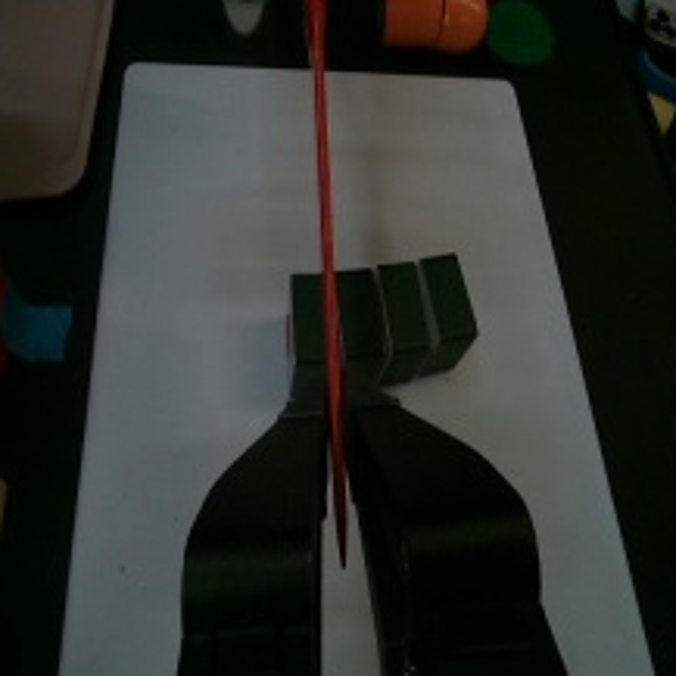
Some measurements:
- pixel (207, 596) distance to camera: 3 inches
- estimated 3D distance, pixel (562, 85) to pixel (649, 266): 5 inches
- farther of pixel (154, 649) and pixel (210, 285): Pixel (210, 285)
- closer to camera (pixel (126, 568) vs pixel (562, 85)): Pixel (126, 568)
